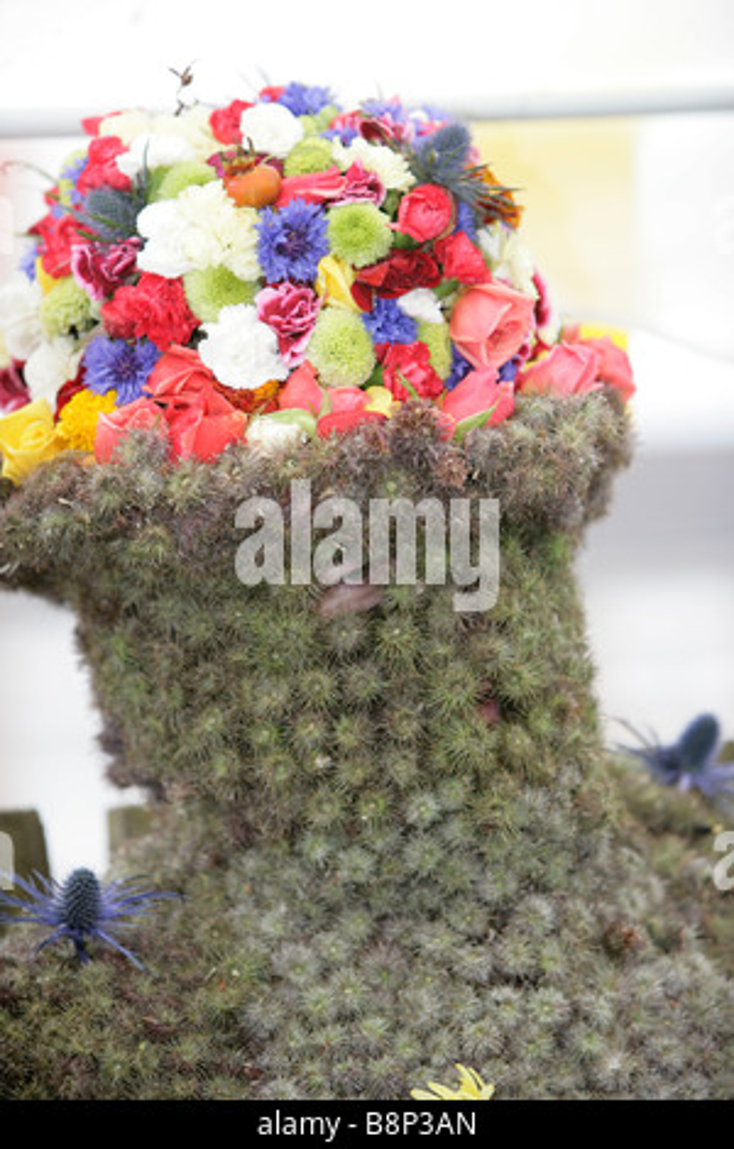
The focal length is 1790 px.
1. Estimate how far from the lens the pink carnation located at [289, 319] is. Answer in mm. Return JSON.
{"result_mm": 941}
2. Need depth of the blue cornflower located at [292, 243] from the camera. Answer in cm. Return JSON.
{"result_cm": 94.8}
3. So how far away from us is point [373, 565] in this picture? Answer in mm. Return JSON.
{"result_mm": 941}
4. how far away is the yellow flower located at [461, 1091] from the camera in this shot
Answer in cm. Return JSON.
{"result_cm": 91.4}
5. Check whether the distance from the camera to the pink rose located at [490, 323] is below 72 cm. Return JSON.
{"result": false}
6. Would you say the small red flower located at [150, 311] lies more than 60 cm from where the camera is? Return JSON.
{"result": true}
